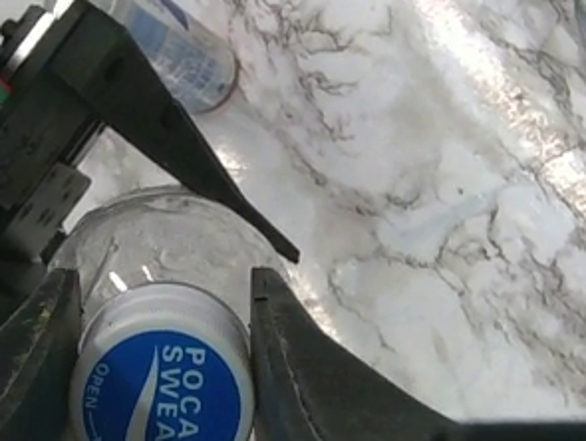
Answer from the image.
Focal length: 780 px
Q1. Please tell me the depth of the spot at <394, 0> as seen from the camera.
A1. About 18.2 in.

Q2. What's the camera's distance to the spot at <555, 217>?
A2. 16.3 in from the camera.

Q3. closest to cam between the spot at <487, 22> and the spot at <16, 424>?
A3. It looks like the spot at <16, 424> is nearer.

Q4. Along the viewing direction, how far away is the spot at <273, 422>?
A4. Looks like 4.1 in.

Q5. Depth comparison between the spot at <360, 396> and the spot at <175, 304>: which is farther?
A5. The spot at <175, 304>, I'd say.

